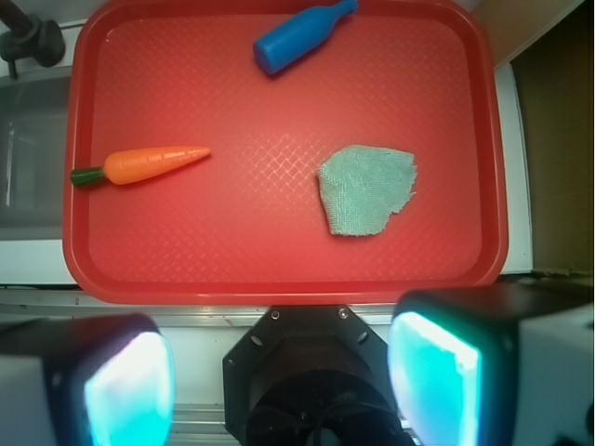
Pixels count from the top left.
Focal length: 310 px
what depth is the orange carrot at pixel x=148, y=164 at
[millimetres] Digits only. 273
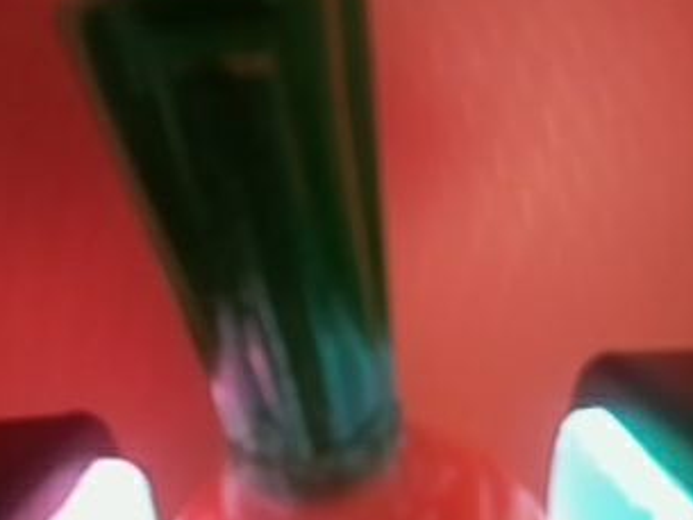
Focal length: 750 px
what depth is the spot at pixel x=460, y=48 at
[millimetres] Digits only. 141
